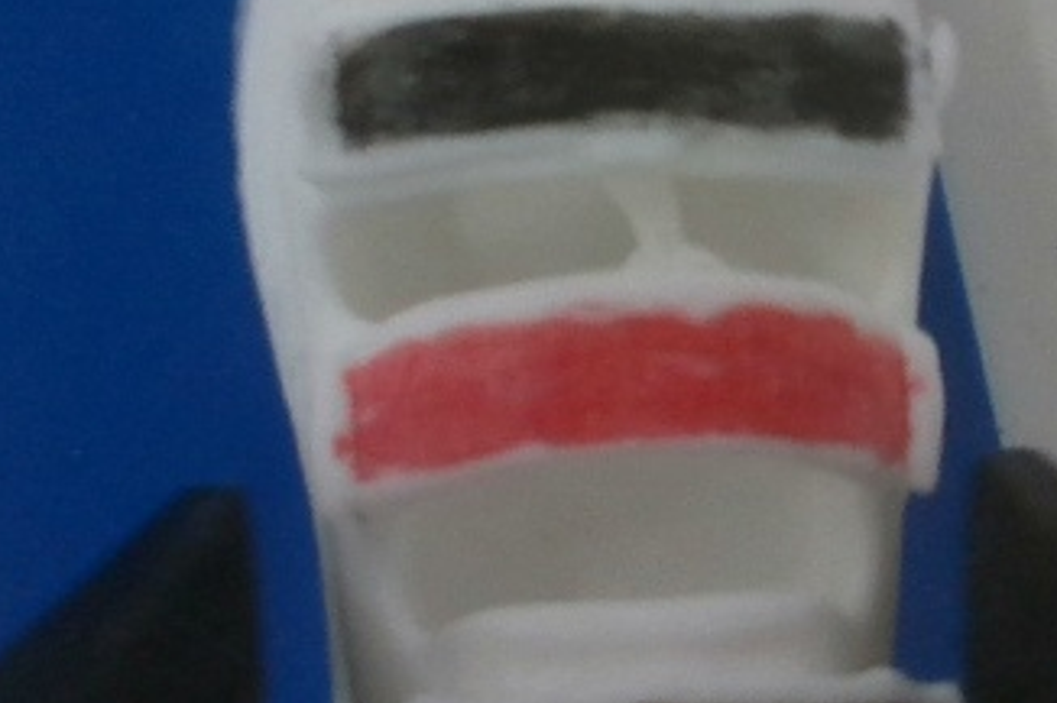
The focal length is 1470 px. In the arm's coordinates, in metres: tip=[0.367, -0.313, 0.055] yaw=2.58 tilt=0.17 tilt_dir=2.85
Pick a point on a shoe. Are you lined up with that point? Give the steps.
Shoe: pixel (601, 273)
Going straight down, the gripper lands at: (631, 590)
Gap right in the image ≈ -0.002 m
Gap up in the image ≈ 0.028 m
Image right, in the arm's axes = (cos(yaw), sin(yaw)) = (cos(2.58), sin(2.58)) = (-0.846, 0.533)
Image up, in the arm's axes = (-sin(yaw), cos(yaw)) = (-0.533, -0.846)
Move = gap right × image right + gap up × image up = -0.002 × (-0.846, 0.533) + 0.028 × (-0.533, -0.846) = (-0.013, -0.025) m
Target = tip + move = (0.367, -0.313) + (-0.013, -0.025) = (0.354, -0.338) m
Length of the move = √((-0.013)² + (-0.025)²) = 0.028 m
Lined up (within 0.02 m)? 0.028 ≥ 0.02, so no
